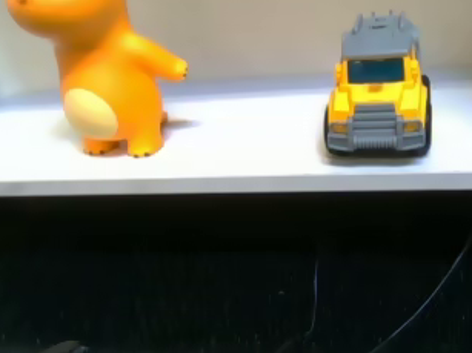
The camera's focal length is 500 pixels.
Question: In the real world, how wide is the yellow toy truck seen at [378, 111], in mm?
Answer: The span of the yellow toy truck seen at [378, 111] from edge to edge is 55 millimetres.

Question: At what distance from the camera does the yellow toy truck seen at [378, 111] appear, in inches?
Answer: Along the camera's viewing axis, the yellow toy truck seen at [378, 111] is 11.1 inches out.

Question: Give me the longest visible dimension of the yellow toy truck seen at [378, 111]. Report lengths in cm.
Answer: The length of the yellow toy truck seen at [378, 111] is about 8.2 centimetres.

